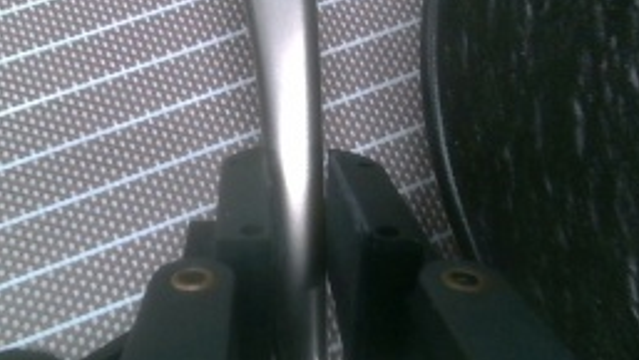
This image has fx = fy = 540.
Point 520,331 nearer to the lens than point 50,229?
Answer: Yep.
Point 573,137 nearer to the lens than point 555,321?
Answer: Nope.
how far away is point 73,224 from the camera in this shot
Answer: About 11.3 cm.
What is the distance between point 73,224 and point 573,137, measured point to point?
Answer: About 11.0 cm.
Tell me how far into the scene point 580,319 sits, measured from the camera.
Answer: About 11.0 cm.
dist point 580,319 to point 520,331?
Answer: About 5.3 cm.
